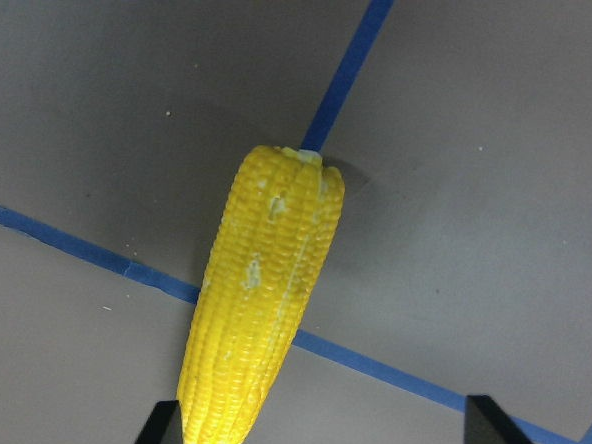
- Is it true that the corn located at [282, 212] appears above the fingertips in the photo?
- Yes.
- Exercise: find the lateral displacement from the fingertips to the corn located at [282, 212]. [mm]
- Approximately 13 mm left.
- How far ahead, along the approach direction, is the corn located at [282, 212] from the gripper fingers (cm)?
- The corn located at [282, 212]: 3.8 cm.
